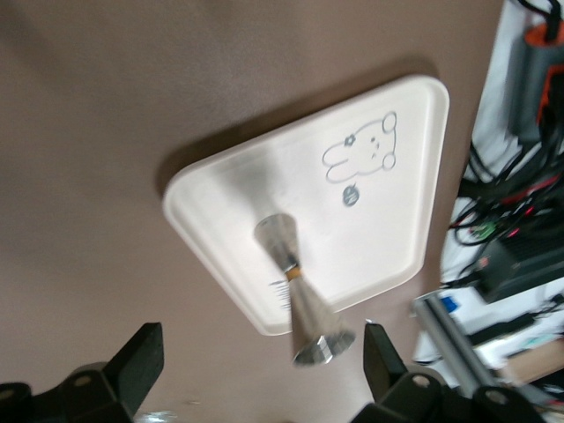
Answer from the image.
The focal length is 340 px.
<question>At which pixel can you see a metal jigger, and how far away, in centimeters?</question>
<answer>(295, 292), 25.8 cm</answer>
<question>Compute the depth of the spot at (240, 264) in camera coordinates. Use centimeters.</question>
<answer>The z-distance from the camera to the spot at (240, 264) is 32.9 cm.</answer>
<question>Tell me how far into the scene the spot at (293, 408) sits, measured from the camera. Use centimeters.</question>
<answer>The z-distance from the camera to the spot at (293, 408) is 84.7 cm.</answer>
